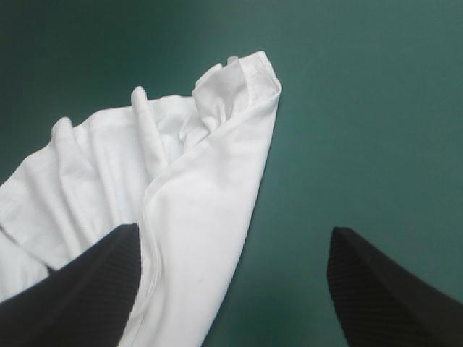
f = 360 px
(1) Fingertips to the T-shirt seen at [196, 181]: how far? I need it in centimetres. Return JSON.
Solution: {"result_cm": 18.4}
